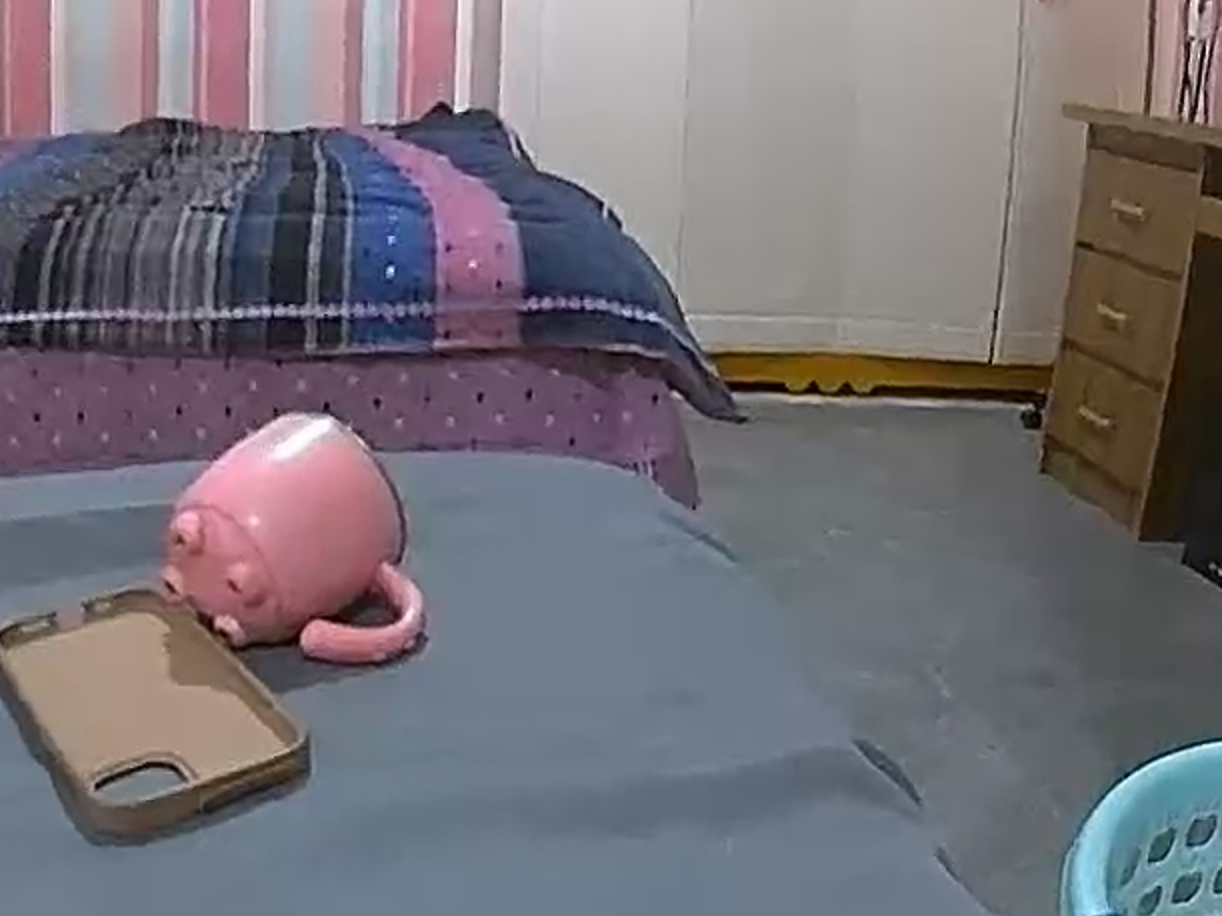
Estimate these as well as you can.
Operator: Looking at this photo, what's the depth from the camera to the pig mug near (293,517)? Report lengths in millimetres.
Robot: That's 444 mm.
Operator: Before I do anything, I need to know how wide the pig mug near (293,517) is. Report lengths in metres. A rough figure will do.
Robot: Roughly 0.10 m.
